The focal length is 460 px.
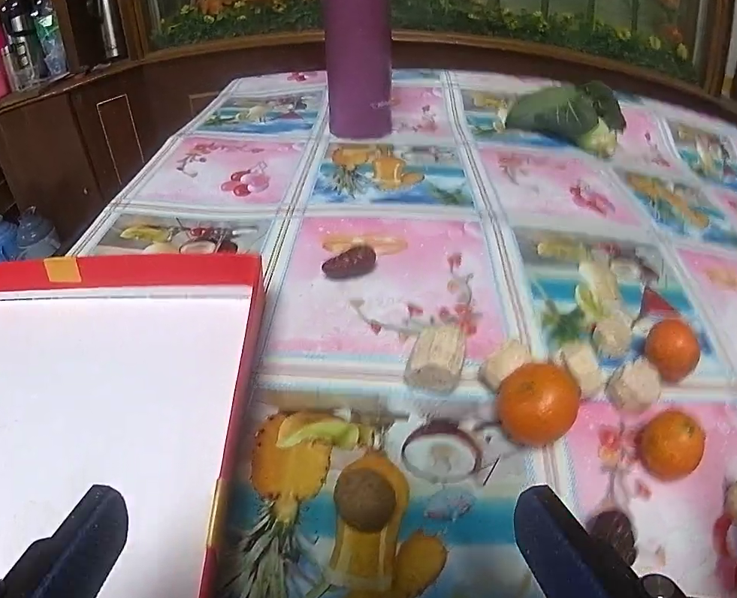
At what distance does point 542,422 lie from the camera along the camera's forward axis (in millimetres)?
173

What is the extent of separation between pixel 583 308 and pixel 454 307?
8.1 centimetres

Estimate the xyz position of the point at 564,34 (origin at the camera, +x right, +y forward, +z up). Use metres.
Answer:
(0.609, 1.157, 0.816)

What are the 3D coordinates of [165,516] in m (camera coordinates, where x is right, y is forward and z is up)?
(-0.074, 0.146, -0.080)

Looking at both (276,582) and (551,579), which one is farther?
(276,582)

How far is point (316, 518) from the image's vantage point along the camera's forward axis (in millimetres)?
156

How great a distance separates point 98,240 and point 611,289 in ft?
1.141

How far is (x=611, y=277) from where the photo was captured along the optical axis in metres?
0.279

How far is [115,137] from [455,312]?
56.79 inches

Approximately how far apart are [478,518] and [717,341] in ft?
0.690

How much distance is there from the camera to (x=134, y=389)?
189mm

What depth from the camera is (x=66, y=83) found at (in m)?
1.102

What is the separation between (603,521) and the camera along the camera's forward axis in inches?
6.01

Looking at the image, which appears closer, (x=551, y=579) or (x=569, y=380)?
(x=551, y=579)

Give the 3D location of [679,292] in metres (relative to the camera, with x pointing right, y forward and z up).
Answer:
(0.219, 0.273, 0.012)

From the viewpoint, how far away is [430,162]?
0.401 m

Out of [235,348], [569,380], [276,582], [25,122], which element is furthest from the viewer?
[25,122]

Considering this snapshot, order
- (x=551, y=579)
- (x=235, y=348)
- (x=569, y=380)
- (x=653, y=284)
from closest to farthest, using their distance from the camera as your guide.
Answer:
(x=551, y=579) → (x=569, y=380) → (x=235, y=348) → (x=653, y=284)

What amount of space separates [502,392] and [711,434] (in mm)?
125

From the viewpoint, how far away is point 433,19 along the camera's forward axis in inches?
46.53

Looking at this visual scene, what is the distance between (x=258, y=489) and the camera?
16.4 cm

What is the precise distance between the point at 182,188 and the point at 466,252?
23.0cm
